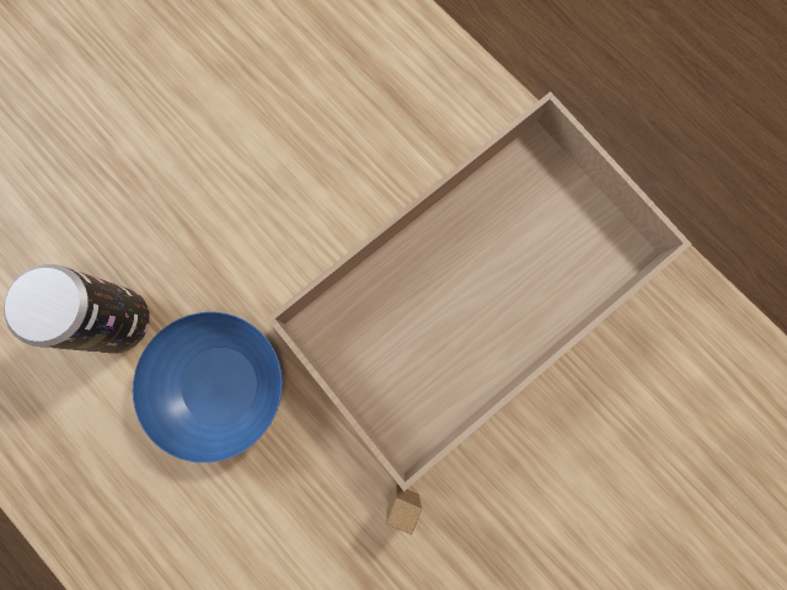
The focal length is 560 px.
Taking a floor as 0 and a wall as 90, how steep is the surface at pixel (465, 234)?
about 0°
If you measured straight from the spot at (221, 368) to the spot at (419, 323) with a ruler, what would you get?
about 19.9 cm
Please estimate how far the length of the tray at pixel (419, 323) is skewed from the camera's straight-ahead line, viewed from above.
about 51°
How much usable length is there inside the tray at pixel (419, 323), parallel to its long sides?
about 33.4 cm
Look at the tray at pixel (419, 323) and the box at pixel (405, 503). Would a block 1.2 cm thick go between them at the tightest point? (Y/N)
N
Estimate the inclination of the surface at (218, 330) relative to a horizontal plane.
about 40°
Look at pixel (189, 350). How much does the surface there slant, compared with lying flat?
about 31°
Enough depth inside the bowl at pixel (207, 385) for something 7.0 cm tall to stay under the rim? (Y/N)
N
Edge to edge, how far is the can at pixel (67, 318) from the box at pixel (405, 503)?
about 28.5 cm
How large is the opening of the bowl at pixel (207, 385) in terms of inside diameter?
about 13.5 cm
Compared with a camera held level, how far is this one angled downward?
about 81°
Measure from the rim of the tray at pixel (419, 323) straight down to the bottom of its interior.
about 4.7 cm
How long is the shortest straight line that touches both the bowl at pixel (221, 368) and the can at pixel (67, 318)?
about 2.1 cm
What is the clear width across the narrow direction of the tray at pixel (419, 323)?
about 18.4 cm
